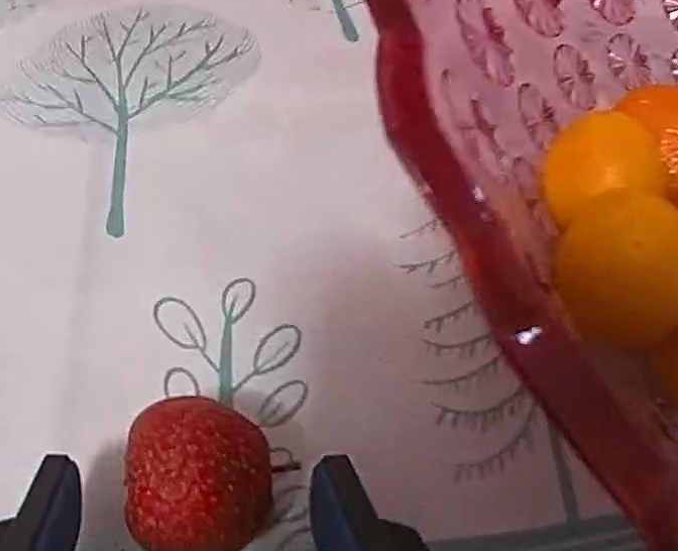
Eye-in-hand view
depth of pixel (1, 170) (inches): 7
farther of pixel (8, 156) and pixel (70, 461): pixel (8, 156)
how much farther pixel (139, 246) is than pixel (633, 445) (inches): 4
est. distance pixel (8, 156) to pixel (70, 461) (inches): 5
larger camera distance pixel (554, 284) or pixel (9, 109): pixel (9, 109)
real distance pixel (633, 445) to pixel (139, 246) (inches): 5
